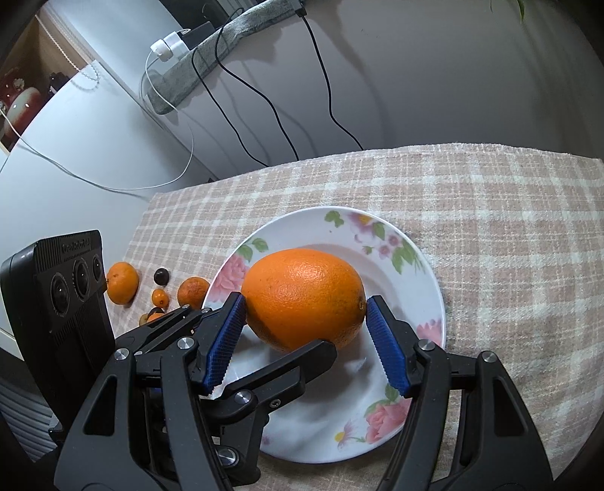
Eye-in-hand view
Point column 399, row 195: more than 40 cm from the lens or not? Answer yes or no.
no
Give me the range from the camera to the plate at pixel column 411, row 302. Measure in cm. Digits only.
12.2
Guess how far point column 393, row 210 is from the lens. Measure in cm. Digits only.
18.2
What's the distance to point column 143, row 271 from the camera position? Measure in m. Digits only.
0.328
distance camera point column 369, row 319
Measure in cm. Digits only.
11.1
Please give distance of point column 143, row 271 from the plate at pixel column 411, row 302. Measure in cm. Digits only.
39.4
